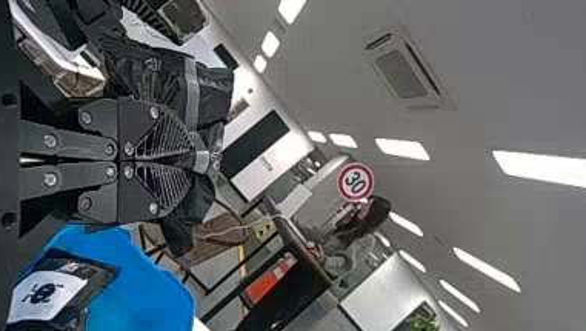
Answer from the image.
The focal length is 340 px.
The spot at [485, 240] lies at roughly 4.32 meters from the camera.
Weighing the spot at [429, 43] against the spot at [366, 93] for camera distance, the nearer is the spot at [429, 43].
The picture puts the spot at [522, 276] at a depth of 4.17 meters.
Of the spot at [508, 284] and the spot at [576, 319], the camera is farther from the spot at [508, 284].
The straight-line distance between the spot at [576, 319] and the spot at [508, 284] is 0.80 meters.
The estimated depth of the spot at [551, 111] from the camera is 2.17 meters.
